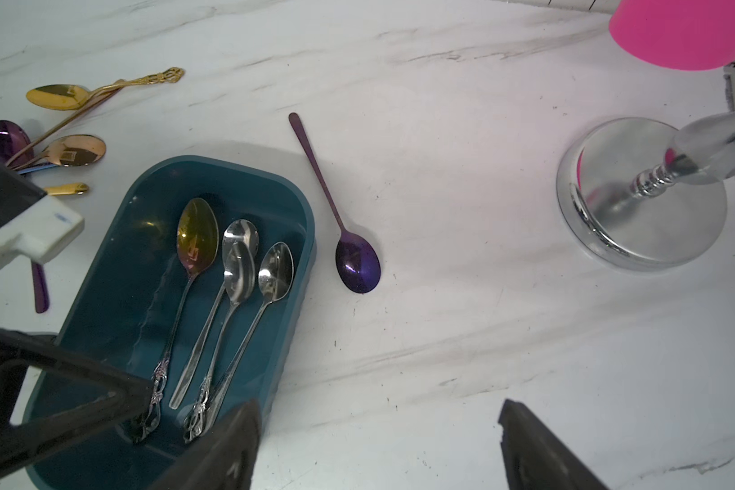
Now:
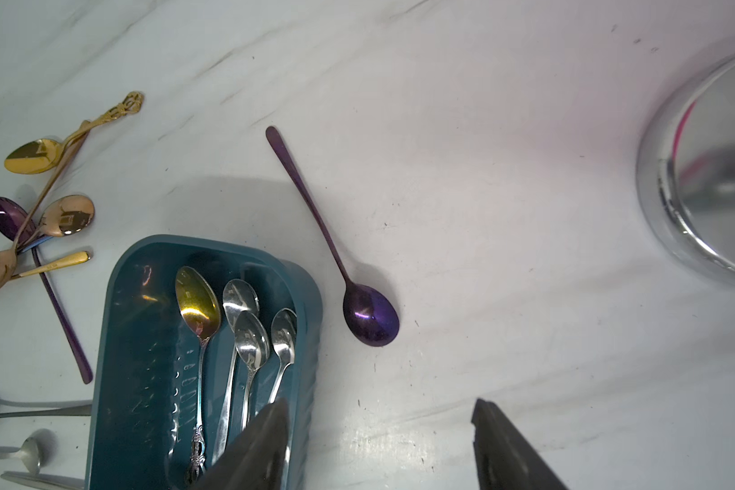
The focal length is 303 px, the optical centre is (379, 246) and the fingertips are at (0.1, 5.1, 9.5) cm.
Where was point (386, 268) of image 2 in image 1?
[374, 230]
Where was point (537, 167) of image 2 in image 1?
[491, 172]
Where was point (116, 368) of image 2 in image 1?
[100, 288]
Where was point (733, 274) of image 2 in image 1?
[620, 255]
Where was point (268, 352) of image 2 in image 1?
[252, 286]
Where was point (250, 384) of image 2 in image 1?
[229, 318]
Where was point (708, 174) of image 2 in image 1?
[601, 199]
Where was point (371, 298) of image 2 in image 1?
[360, 251]
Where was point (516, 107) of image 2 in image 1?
[479, 132]
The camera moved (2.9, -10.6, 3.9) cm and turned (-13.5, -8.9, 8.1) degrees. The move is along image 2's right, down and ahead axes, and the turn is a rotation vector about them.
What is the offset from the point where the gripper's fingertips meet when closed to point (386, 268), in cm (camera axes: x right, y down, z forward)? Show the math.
Match in image 1: (374, 230)
Lens distortion: small
With the camera's turn undone = (374, 230) rotated by (13.5, 8.9, -8.1) degrees = (415, 153)
Shift in y = 153 - 268 = -115 px
Pixels from centre = 153 - 246 = -93 px
Depth = (focal length * move down - pixels from centre * move ahead) / shift = (303 * (-10.6) - (-93) * 3.9) / (-115) = (-3211.8 - (-362.7)) / (-115) = -2849.1 / (-115) = 24.8 cm
Right of the camera = (x - centre x) * depth / focal length = (386 - 379) * 24.8 / 303 = 0.6 cm
Down from the camera = (y - centre y) * depth / focal length = (268 - 246) * 24.8 / 303 = 1.8 cm
Offset = (right, down, depth) - fingertips = (0.6, 1.8, 24.8) - (0.1, 5.1, 9.5) = (0.5, -3.3, 15.3) cm
Is that point where the fingertips would close? no
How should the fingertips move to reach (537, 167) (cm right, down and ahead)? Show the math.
Match in image 1: (491, 172)
Lens distortion: small
With the camera's turn undone = (491, 172) rotated by (13.5, 8.9, -8.1) degrees = (544, 58)
Shift in y = 58 - 167 = -109 px
Pixels from centre = 58 - 246 = -188 px
Depth = (focal length * move down - pixels from centre * move ahead) / shift = (303 * (-10.6) - (-188) * 3.9) / (-109) = (-3211.8 - (-733.2)) / (-109) = -2478.6 / (-109) = 22.7 cm
Right of the camera ~ 11.9 cm
Down from the camera ~ -5.6 cm
Offset = (right, down, depth) - fingertips = (11.9, -5.6, 22.7) - (0.1, 5.1, 9.5) = (11.8, -10.7, 13.2) cm
Is that point where the fingertips would close? no
